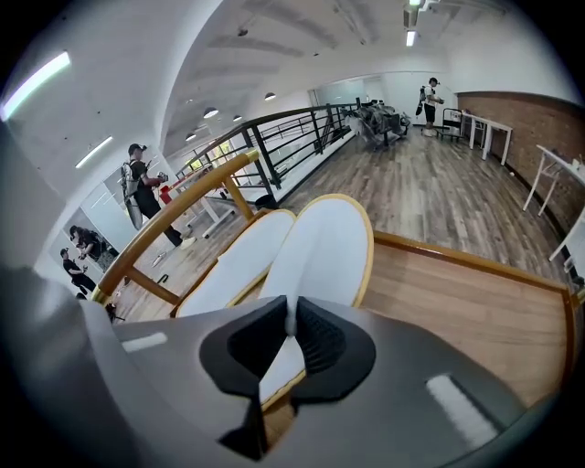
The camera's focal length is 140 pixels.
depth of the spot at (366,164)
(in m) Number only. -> 1.9
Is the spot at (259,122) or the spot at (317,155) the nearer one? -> spot at (259,122)
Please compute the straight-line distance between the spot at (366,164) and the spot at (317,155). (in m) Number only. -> 1.0
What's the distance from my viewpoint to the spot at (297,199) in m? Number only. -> 1.7
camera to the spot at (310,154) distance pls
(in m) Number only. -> 2.2
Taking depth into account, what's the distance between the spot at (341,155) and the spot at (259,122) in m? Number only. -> 1.8
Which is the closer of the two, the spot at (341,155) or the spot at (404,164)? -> spot at (404,164)
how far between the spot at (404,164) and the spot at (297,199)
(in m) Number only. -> 1.7
